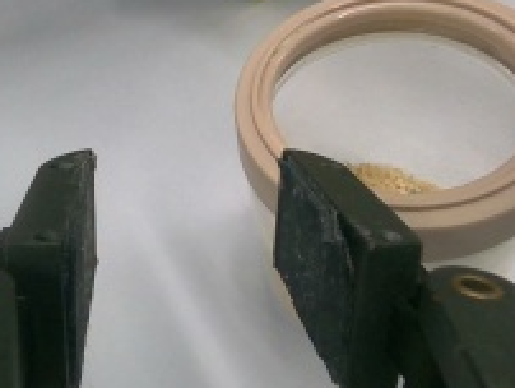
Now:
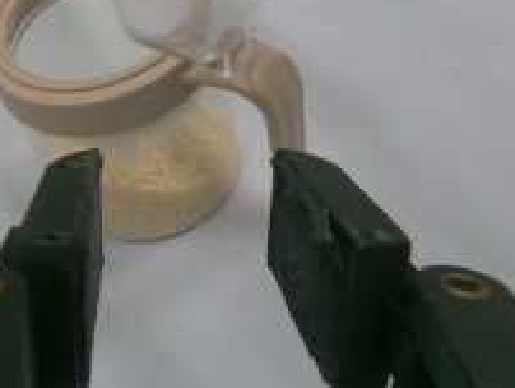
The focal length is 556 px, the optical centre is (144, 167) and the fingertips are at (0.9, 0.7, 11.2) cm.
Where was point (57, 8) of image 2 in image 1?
[341, 58]
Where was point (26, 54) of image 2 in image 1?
[283, 104]
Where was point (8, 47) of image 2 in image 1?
[270, 95]
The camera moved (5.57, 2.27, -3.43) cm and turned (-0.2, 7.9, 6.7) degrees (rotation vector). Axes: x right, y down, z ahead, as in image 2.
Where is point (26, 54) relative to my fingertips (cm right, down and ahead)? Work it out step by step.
In image 1: (283, 104)
Lens distortion: small
Corrected for the turn = (283, 104) rotated by (0.2, -7.9, -6.7) degrees = (196, 93)
Disparity in x = 196 - 26 = 170 px
Pixels from centre = 196 - 144 = 52 px
Depth = (focal length * move right - pixels from centre * move ahead) / disparity = (556 * 5.57 - 52 * (-3.43)) / 170 = (3096.92 - (-178.36)) / 170 = 3275.28 / 170 = 19.3 cm
Right of the camera = (x - centre x) * depth / focal length = (26 - 144) * 19.3 / 556 = -4.1 cm
Down from the camera = (y - centre y) * depth / focal length = (54 - 167) * 19.3 / 556 = -3.9 cm
From the fingertips = (right, down, depth) - fingertips = (-4.1, -3.9, 19.3) - (0.9, 0.7, 11.2) = (-5.0, -4.6, 8.1) cm
Is that point where the fingertips would close? no
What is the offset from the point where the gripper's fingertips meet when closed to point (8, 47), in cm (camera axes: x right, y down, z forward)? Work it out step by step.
In image 1: (270, 95)
Lens distortion: small
Corrected for the turn = (270, 95) rotated by (0.2, -7.9, -6.7) degrees = (182, 85)
Disparity in x = 182 - 8 = 174 px
Pixels from centre = 182 - 144 = 38 px
Depth = (focal length * move right - pixels from centre * move ahead) / disparity = (556 * 5.57 - 38 * (-3.43)) / 174 = (3096.92 - (-130.34)) / 174 = 3227.26 / 174 = 18.5 cm
Right of the camera = (x - centre x) * depth / focal length = (8 - 144) * 18.5 / 556 = -4.5 cm
Down from the camera = (y - centre y) * depth / focal length = (47 - 167) * 18.5 / 556 = -4.0 cm
From the fingertips = (right, down, depth) - fingertips = (-4.5, -4.0, 18.5) - (0.9, 0.7, 11.2) = (-5.4, -4.7, 7.3) cm
Is that point where the fingertips would close? no
